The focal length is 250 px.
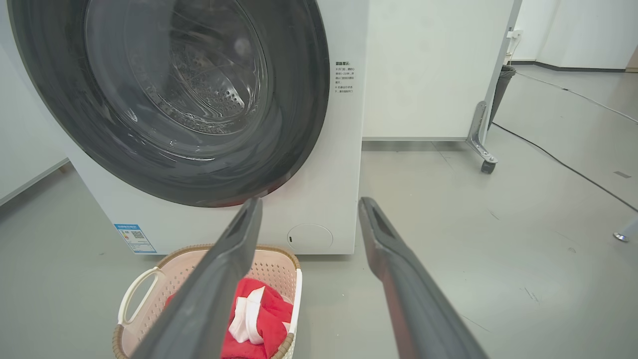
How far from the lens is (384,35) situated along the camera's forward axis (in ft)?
2.721

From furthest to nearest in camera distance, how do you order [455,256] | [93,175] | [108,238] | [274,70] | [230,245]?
1. [108,238]
2. [455,256]
3. [93,175]
4. [274,70]
5. [230,245]

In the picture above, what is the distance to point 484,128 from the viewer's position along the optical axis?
103.4cm

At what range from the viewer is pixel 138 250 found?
63.1 centimetres

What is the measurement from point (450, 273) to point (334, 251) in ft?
0.948

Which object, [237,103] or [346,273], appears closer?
[237,103]

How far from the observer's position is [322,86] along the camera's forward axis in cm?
37.9

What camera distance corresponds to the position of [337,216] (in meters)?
0.553

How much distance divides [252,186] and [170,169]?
16.1 cm

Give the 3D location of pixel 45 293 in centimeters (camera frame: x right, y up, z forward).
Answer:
(-73.0, -25.5, 62.1)

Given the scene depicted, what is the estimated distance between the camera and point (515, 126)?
1290 mm

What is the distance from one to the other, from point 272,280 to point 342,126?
0.354m

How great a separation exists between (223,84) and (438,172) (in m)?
0.860

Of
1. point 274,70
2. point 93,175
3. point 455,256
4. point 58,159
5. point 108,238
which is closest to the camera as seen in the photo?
point 274,70

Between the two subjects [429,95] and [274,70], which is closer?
[274,70]

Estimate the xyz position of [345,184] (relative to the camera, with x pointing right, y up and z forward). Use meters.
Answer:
(0.055, 0.029, 0.505)

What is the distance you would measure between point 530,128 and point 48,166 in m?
2.357

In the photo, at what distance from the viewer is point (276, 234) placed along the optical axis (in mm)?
584

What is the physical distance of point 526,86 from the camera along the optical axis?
189.8cm

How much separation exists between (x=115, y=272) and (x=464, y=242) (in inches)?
38.35

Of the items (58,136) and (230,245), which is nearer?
(230,245)

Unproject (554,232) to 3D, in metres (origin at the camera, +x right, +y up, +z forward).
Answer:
(0.680, -0.096, 0.688)

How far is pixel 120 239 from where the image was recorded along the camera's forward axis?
2.562ft
